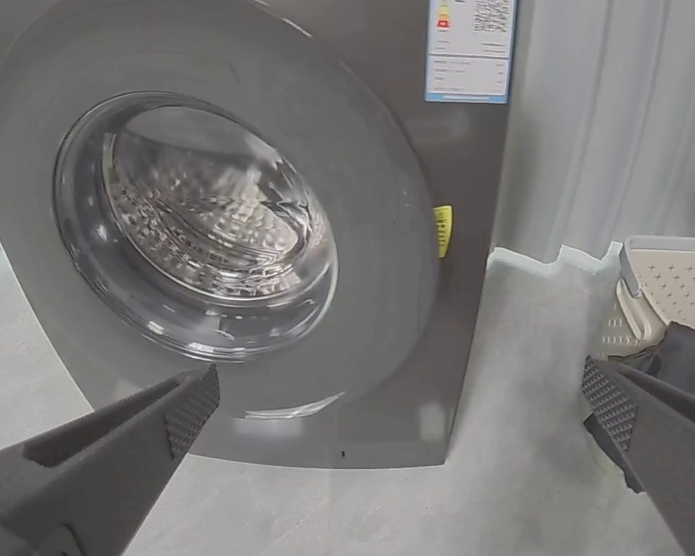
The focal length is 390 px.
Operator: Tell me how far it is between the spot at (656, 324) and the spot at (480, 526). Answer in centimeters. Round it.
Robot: ~40 cm
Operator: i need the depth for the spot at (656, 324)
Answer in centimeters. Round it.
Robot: ~42 cm
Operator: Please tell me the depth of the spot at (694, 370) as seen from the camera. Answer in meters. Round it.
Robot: ~0.36 m
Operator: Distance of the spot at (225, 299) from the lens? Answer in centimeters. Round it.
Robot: ~50 cm
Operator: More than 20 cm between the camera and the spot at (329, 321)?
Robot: yes
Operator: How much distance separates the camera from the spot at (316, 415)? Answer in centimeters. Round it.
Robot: ~54 cm
